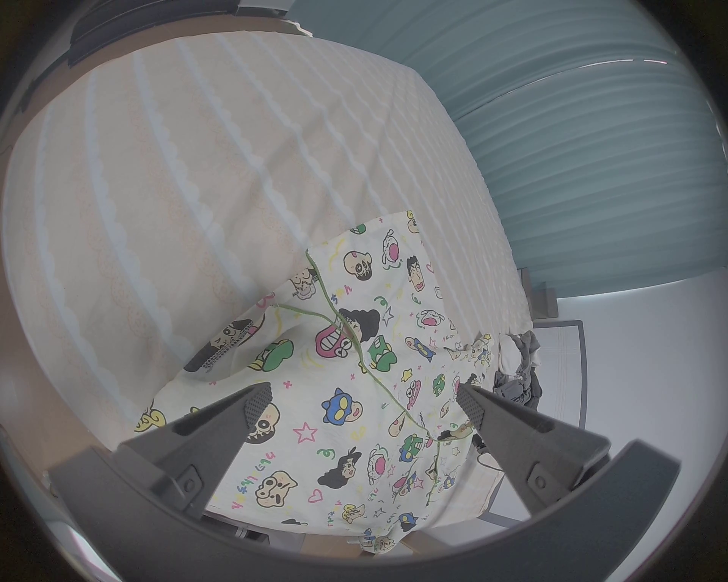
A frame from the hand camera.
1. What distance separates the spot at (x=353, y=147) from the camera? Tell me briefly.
The spot at (x=353, y=147) sits 27.5 cm from the camera.
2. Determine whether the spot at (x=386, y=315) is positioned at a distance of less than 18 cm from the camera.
Nope
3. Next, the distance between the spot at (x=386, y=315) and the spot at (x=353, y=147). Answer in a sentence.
A straight line from the spot at (x=386, y=315) to the spot at (x=353, y=147) would be 27.1 cm long.
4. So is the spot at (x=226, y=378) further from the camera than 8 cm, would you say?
Yep
